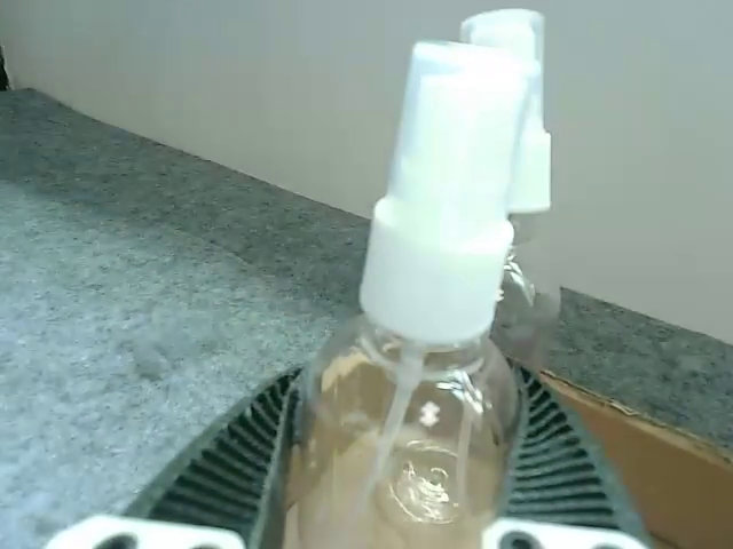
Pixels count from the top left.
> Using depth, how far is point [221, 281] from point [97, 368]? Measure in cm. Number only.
7.6
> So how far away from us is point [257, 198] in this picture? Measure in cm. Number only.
35.9
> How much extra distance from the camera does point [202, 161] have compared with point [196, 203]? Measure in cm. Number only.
5.9
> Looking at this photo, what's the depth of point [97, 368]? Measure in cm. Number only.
21.4
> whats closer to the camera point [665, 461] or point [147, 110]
point [665, 461]
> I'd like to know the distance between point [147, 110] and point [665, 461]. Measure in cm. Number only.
43.3
